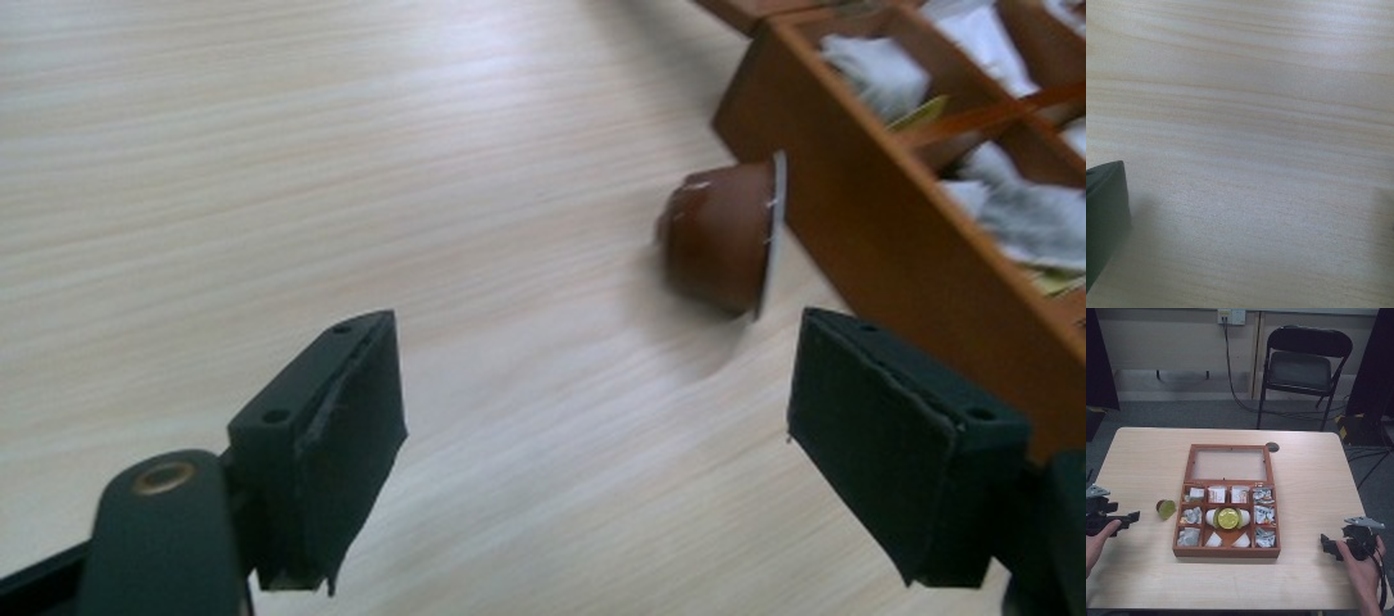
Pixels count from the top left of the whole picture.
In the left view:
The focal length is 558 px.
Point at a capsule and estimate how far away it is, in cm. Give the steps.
Pixel: (718, 236)
Opposite edges: (712, 305), (725, 168)
Span in the image = sqrt((725 - 712)^2 + (305 - 168)^2) = 138 px
True span ≈ 4.3 cm
Depth = focal length * true span / span in the image = 558 * 4.3 / 138 = 17.4 cm
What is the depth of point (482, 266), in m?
0.187
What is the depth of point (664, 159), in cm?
22.4
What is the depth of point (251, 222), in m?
0.183
